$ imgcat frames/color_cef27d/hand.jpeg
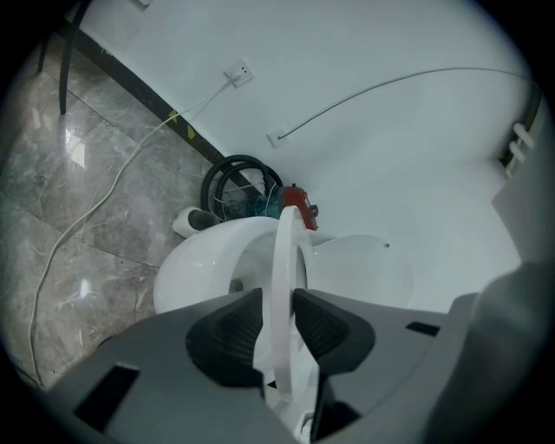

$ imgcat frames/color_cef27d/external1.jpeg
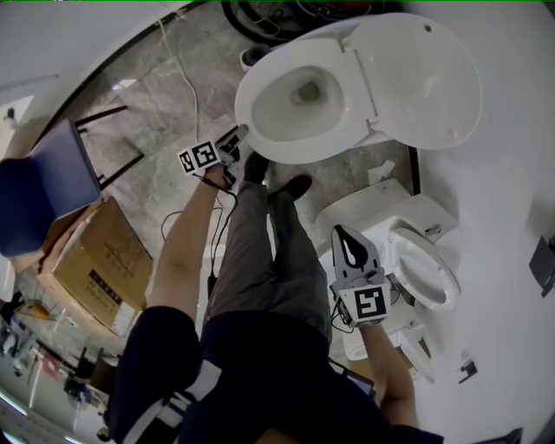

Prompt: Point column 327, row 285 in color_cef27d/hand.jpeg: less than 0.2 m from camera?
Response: No

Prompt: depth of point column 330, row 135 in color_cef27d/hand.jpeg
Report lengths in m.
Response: ~0.575 m

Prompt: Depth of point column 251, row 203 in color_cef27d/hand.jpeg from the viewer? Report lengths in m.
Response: ~0.744 m

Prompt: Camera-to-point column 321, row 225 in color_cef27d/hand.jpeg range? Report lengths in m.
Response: ~0.942 m

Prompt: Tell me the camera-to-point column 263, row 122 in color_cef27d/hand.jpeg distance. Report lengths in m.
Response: ~0.515 m

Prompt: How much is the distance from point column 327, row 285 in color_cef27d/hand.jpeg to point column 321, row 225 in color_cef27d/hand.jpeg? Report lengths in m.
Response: ~0.560 m

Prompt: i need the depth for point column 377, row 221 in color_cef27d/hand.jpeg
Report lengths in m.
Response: ~0.763 m

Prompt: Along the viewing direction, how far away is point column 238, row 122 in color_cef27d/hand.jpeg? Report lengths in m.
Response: ~0.501 m

